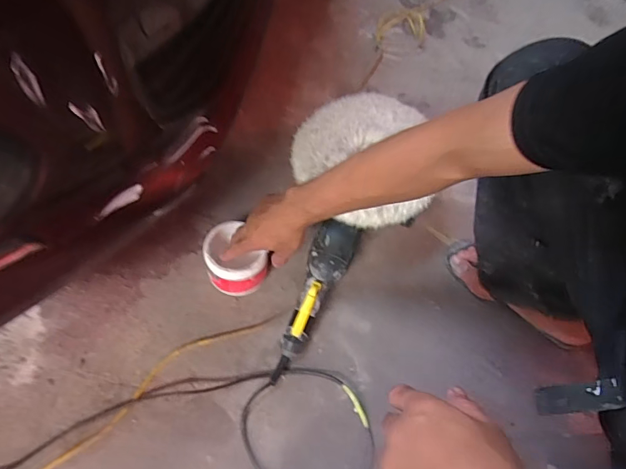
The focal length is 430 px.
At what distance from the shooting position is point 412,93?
1.108 metres

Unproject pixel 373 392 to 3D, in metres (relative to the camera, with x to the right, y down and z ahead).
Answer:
(0.097, 0.251, 0.681)

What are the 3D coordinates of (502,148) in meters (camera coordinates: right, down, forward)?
(0.166, -0.076, 0.375)

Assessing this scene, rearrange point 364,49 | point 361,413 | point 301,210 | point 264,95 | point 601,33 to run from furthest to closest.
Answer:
point 601,33, point 364,49, point 264,95, point 361,413, point 301,210

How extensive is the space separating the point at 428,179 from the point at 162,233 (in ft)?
1.724

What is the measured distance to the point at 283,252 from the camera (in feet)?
2.125

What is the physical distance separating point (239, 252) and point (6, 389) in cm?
40.0

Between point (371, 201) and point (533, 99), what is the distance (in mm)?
224

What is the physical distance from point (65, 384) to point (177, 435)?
7.54 inches

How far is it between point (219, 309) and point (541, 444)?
1.799ft

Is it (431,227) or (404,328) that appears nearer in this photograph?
(404,328)

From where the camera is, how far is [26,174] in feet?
1.270

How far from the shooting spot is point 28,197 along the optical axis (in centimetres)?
40.7

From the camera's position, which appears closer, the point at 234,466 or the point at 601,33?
the point at 234,466

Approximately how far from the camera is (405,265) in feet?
2.702

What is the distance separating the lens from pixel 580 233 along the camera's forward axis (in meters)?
0.452

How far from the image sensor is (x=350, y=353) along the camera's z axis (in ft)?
2.325

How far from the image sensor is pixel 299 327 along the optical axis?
68.8 centimetres

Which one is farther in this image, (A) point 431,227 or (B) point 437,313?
(A) point 431,227

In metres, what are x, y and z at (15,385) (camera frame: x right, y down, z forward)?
(-0.447, 0.227, 0.646)

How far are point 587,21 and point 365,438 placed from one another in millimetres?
1544

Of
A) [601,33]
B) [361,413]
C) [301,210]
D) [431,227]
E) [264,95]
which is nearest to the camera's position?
[301,210]

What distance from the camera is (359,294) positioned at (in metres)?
0.775
